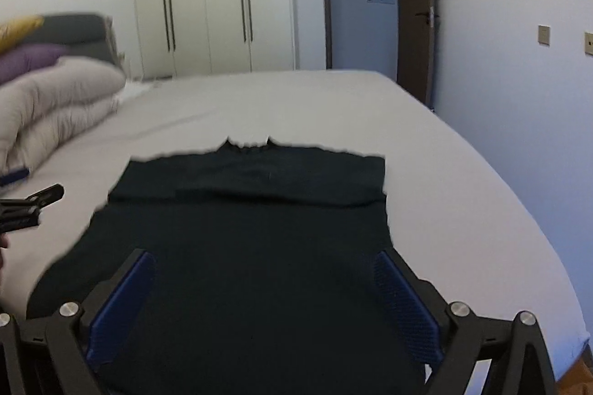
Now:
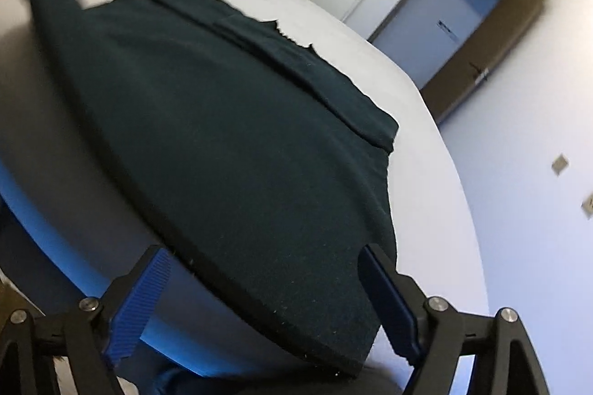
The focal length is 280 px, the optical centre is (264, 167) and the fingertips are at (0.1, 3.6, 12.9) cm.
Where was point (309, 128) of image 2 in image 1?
[294, 248]
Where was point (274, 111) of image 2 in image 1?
[258, 255]
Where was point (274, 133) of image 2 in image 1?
[264, 280]
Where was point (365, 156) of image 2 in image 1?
[359, 228]
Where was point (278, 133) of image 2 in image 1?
[268, 276]
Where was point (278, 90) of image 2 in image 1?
[254, 226]
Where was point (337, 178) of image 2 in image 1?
[336, 281]
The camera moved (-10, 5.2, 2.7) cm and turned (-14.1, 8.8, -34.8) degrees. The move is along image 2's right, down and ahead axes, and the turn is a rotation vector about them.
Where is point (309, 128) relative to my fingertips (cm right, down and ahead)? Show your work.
Match in image 1: (294, 248)
Lens distortion: small
Corrected for the turn = (294, 248) rotated by (14.1, -8.8, 34.8) degrees = (223, 171)
Parallax in x = 223 - 309 = -86 px
Pixels from centre = 223 - 264 = -41 px
Depth = (focal length * move right - pixels from centre * move ahead) / parallax = (280 * (-10) - (-41) * 2.7) / (-86) = (-2800 - (-110.7)) / (-86) = -2689.3 / (-86) = 31.3 cm
Right of the camera = (x - centre x) * depth / focal length = (309 - 264) * 31.3 / 280 = 5.0 cm
Down from the camera = (y - centre y) * depth / focal length = (128 - 167) * 31.3 / 280 = -4.4 cm
Offset = (right, down, depth) - fingertips = (5.0, -4.4, 31.3) - (0.1, 3.6, 12.9) = (4.9, -8.0, 18.4) cm
Between the fingers? no
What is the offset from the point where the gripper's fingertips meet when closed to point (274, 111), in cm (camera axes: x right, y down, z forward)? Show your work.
Match in image 1: (258, 255)
Lens distortion: small
Corrected for the turn = (258, 255) rotated by (14.1, -8.8, 34.8) degrees = (189, 157)
Parallax in x = 189 - 274 = -85 px
Pixels from centre = 189 - 264 = -75 px
Depth = (focal length * move right - pixels from centre * move ahead) / parallax = (280 * (-10) - (-75) * 2.7) / (-85) = (-2800 - (-202.5)) / (-85) = -2597.5 / (-85) = 30.6 cm
Right of the camera = (x - centre x) * depth / focal length = (274 - 264) * 30.6 / 280 = 1.1 cm
Down from the camera = (y - centre y) * depth / focal length = (111 - 167) * 30.6 / 280 = -6.1 cm
Offset = (right, down, depth) - fingertips = (1.1, -6.1, 30.6) - (0.1, 3.6, 12.9) = (1.0, -9.7, 17.7) cm
Between the fingers? no
